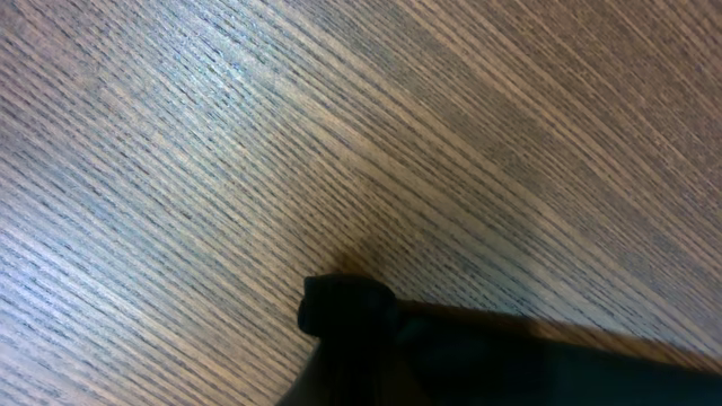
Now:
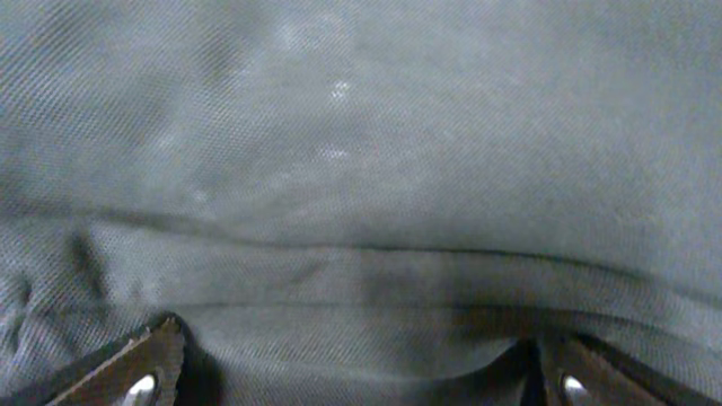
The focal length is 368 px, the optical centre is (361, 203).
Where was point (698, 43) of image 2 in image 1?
out of view
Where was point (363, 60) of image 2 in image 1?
out of view
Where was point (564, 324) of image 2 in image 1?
on the gripper
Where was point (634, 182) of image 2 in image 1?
out of view
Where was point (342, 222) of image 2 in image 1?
out of view
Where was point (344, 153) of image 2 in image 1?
out of view
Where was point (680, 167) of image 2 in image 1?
out of view
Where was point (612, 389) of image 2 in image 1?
on the gripper
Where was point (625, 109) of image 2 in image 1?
out of view
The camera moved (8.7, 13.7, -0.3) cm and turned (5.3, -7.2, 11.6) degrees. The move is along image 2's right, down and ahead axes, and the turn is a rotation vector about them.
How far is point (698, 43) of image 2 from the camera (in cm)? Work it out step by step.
In image 1: out of view, so can't triangulate
Depth by eye: about 10.2 cm
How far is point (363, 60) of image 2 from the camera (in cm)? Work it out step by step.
In image 1: out of view, so can't triangulate
Depth by eye: about 10.1 cm
